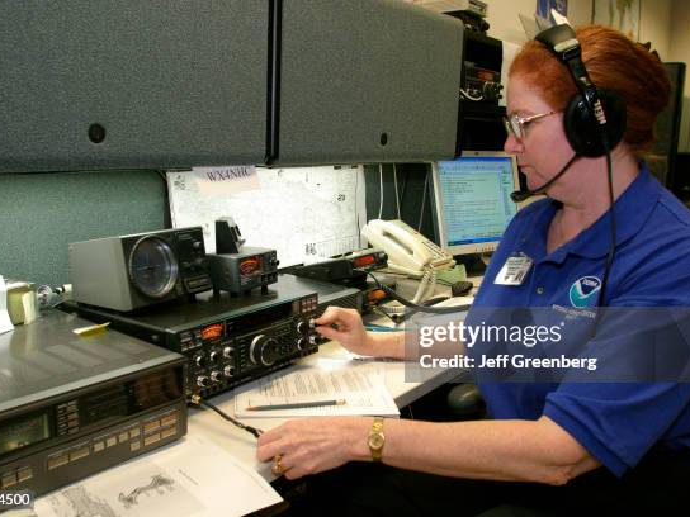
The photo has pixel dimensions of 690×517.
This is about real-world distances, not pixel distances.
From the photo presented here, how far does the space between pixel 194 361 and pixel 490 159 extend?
1.30 m

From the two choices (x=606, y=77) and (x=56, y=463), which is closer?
(x=56, y=463)

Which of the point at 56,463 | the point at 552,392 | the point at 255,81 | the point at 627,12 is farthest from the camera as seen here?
the point at 627,12

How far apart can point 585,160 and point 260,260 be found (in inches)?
22.9

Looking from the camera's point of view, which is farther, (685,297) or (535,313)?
(535,313)

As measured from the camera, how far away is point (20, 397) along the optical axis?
2.06 ft

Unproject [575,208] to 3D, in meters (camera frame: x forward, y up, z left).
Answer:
(0.90, 0.08, -0.37)

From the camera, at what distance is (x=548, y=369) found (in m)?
0.85

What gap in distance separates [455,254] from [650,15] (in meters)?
3.21

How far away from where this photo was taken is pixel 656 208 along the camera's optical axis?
0.79 metres

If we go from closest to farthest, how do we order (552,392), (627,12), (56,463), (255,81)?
(56,463) < (552,392) < (255,81) < (627,12)

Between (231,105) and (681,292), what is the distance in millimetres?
777

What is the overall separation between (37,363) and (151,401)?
0.56 feet

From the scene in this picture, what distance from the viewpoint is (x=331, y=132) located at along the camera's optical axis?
3.93 feet

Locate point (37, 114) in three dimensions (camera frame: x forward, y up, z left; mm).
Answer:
(785, 207, 443)

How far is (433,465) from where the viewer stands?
0.75 m

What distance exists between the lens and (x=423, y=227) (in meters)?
1.94

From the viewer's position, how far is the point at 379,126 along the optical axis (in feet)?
4.29

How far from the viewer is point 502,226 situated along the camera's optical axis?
1.83 metres

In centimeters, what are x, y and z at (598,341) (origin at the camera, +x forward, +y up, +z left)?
(72, -11, -33)

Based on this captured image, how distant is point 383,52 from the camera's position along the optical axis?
1.28 m

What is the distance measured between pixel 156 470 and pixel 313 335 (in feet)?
1.32

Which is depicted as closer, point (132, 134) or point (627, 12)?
point (132, 134)
